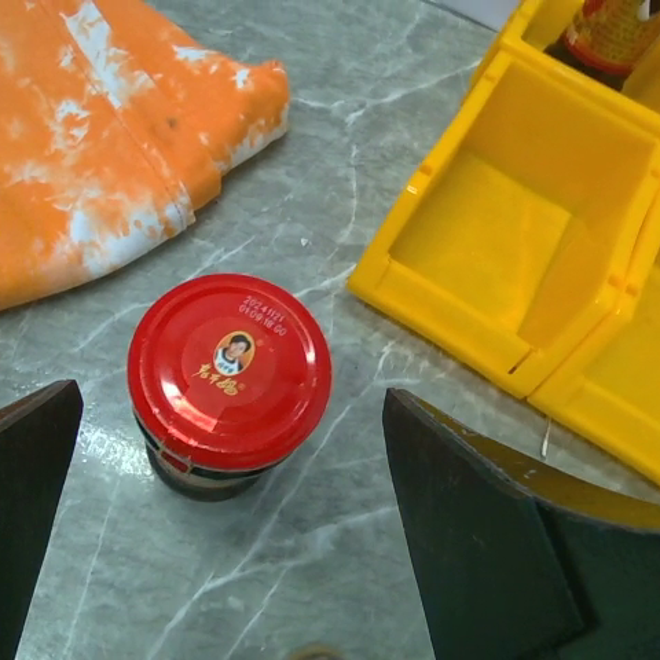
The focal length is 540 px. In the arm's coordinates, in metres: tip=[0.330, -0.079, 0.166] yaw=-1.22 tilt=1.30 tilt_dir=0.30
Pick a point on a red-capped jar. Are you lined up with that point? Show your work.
Red-capped jar: pixel (228, 374)
Going straight down, the gripper lands at: (222, 417)
Error right in the image ≈ 0.002 m
Error up in the image ≈ 0.014 m
Image right, in the arm's axes = (cos(yaw), sin(yaw)) = (cos(-1.22), sin(-1.22)) = (0.344, -0.939)
Image up, in the arm's axes = (-sin(yaw), cos(yaw)) = (0.939, 0.344)
Move = error right × image right + error up × image up = 0.002 × (0.344, -0.939) + 0.014 × (0.939, 0.344) = (0.014, 0.003) m
Target = tip + move = (0.330, -0.079) + (0.014, 0.003) = (0.344, -0.076) m
Distance to move = √(0.014² + 0.003²) = 0.014 m
Lined up (within 0.02 m)? 0.014 < 0.02, so yes
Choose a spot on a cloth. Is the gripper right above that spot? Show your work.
Cloth: pixel (11, 147)
Going straight down, the gripper lands at: (222, 417)
Error right in the image ≈ -0.119 m
Error up in the image ≈ 0.181 m
Image right, in the arm's axes = (cos(yaw), sin(yaw)) = (cos(-1.22), sin(-1.22)) = (0.344, -0.939)
Image up, in the arm's axes = (-sin(yaw), cos(yaw)) = (0.939, 0.344)
Move = error right × image right + error up × image up = -0.119 × (0.344, -0.939) + 0.181 × (0.939, 0.344) = (0.129, 0.174) m
Target = tip + move = (0.330, -0.079) + (0.129, 0.174) = (0.459, 0.095) m
Distance to move = √(0.129² + 0.174²) = 0.217 m
Lined up (within 0.02 m)? 0.217 ≥ 0.02, so no
